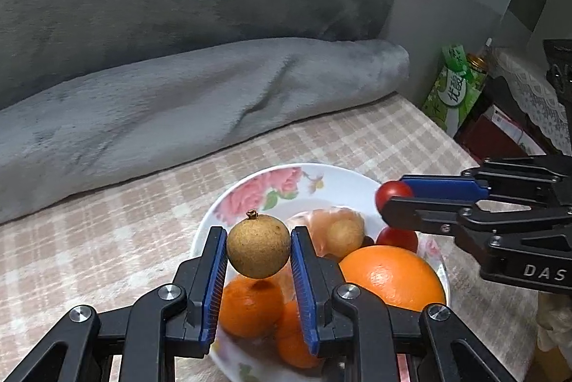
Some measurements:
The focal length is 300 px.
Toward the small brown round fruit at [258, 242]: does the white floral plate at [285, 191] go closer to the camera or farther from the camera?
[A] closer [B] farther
A
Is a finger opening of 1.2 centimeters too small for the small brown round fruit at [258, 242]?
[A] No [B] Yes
B
